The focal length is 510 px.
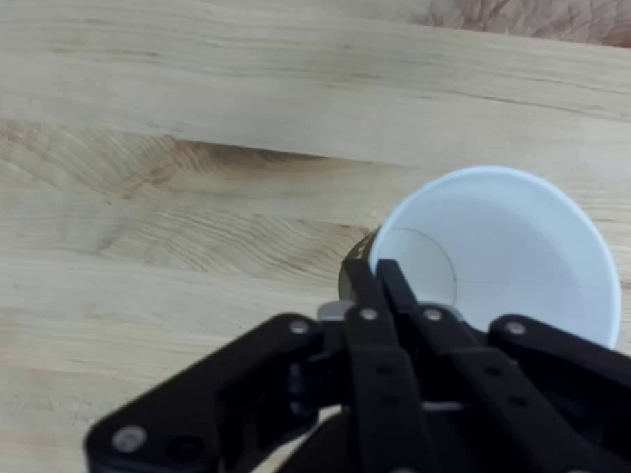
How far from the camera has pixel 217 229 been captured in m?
0.327

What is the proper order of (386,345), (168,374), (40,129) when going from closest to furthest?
(386,345) < (40,129) < (168,374)

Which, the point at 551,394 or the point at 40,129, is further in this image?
the point at 40,129

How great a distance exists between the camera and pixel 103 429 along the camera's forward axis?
0.276 feet

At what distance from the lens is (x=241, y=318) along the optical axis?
1.107 feet

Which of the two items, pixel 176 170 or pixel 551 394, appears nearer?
pixel 551 394

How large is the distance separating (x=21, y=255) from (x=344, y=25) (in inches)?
10.09

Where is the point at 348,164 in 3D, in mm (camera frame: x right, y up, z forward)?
(21, 46, 323)

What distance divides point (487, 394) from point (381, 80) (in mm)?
255

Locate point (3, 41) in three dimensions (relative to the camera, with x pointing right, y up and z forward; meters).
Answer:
(-0.195, 0.122, 0.305)

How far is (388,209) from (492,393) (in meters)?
0.241

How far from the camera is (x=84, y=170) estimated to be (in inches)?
12.55

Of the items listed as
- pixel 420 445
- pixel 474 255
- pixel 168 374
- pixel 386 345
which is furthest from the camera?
pixel 168 374

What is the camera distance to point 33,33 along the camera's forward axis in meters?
0.305

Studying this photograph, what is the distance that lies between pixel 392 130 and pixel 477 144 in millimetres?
54

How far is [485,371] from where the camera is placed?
99 millimetres

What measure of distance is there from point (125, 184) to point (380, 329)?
24.9cm

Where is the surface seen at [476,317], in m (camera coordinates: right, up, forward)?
(0.069, -0.035, 0.223)

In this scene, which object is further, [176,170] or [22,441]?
[22,441]

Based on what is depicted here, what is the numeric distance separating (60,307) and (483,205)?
279mm

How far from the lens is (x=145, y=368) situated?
1.119 ft

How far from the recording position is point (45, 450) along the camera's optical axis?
13.74 inches

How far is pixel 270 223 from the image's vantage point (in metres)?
0.328
